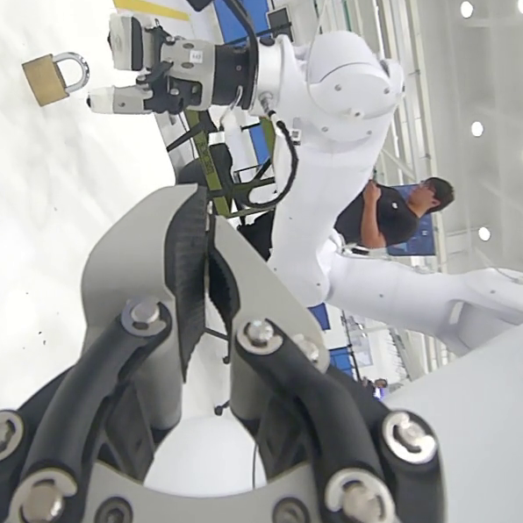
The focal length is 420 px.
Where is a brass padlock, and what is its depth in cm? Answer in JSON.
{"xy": [48, 85], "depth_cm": 41.9}
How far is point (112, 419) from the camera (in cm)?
7.7
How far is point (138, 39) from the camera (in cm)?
38.7
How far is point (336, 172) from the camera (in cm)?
44.7
